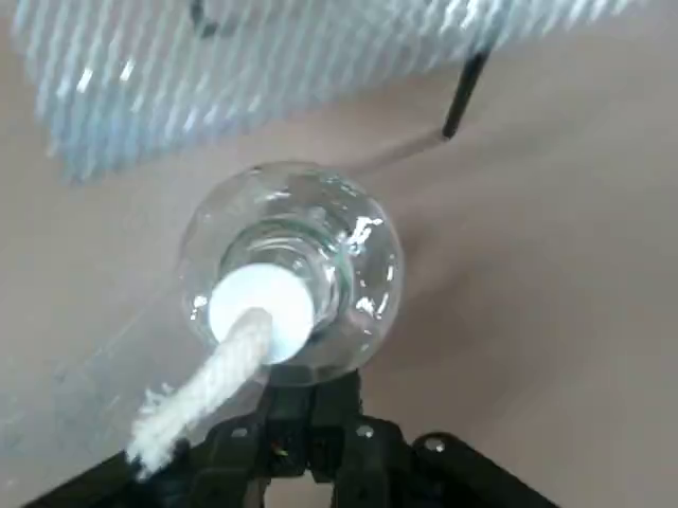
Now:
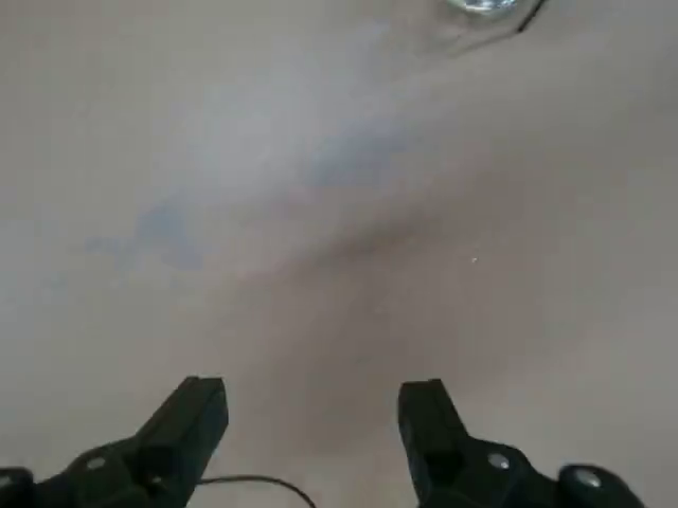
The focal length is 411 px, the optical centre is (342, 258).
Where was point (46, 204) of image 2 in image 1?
out of view
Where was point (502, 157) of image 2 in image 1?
[443, 389]
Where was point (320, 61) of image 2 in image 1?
[24, 219]
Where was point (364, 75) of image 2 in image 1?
[122, 241]
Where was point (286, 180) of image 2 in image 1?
out of view
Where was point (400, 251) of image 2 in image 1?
out of view
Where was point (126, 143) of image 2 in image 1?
out of view
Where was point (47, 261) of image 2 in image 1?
out of view
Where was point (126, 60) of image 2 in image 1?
out of view
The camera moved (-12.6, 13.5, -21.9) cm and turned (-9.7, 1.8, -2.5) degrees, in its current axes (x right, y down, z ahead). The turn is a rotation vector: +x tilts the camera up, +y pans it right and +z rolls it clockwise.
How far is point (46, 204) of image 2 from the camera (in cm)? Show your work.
In image 1: out of view, so can't triangulate
Estimated depth ≈ 41.7 cm
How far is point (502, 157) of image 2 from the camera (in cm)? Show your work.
In image 1: (443, 389)
Lens distortion: small
With the camera's turn undone = (443, 389) rotated by (9.7, -1.8, 2.5) degrees = (422, 319)
Disparity in y = 319 − 157 = 162 px
Pixels from centre = 319 − 258 = 61 px
Depth = (focal length × move down − pixels from centre × move ahead) ÷ disparity = (411 × 13.5 − 61 × (-21.9)) ÷ 162 = (5548.5 − (-1335.9)) ÷ 162 = 6884.4 ÷ 162 = 42.5 cm
